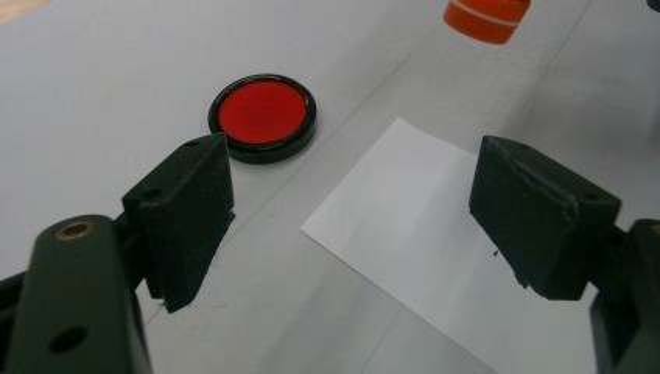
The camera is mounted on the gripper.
Input: Suppose the orange cap at column 484, row 19 doesn't move. Would the red disc have to travel farther from the camera or closer to the camera to reach it?
Output: closer
Input: To get to the red disc, must the orange cap at column 484, row 19 move right or left in the picture?
Output: left
Input: Measured from the orange cap at column 484, row 19, is the red disc up or down in the camera frame?
Output: down
Input: Please say whether the red disc is narrow enough for gripper fingers that open to 0.04 m. Write 1 for yes and 0 for no.
Output: 0
